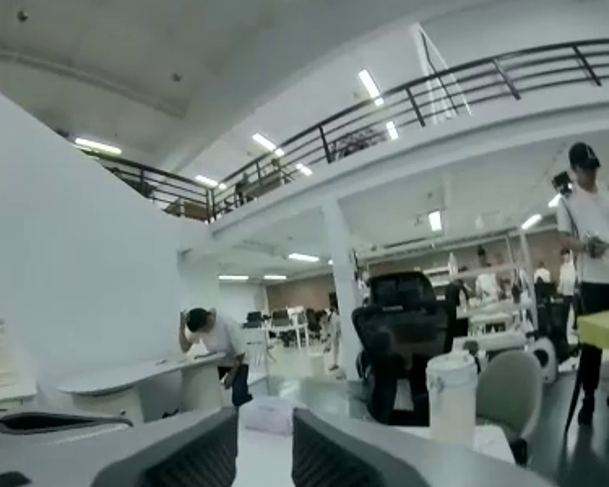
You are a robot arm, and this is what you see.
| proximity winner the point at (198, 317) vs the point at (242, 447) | the point at (242, 447) |
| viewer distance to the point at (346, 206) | 3.60 m |
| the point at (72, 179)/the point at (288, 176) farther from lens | the point at (288, 176) |
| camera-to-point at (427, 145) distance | 2.79 m |
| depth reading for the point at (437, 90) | 3.11 m |
